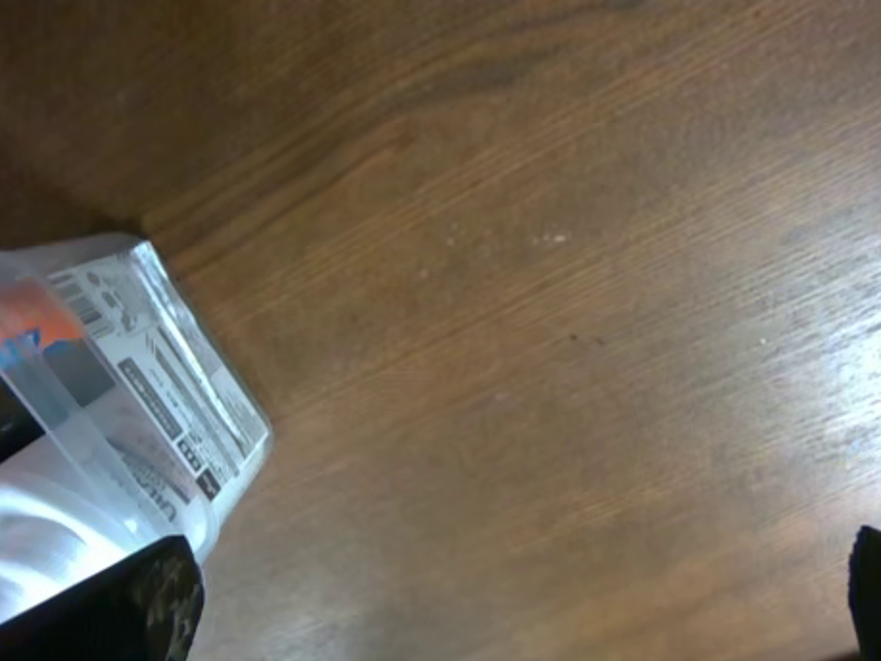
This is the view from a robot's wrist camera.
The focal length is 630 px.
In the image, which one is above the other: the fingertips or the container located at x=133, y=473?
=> the container located at x=133, y=473
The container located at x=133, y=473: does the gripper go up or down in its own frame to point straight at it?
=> down
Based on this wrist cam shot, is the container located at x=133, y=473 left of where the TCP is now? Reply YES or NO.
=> YES
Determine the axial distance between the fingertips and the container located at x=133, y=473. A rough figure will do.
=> 80 millimetres
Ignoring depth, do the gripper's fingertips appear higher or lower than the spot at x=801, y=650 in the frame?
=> higher
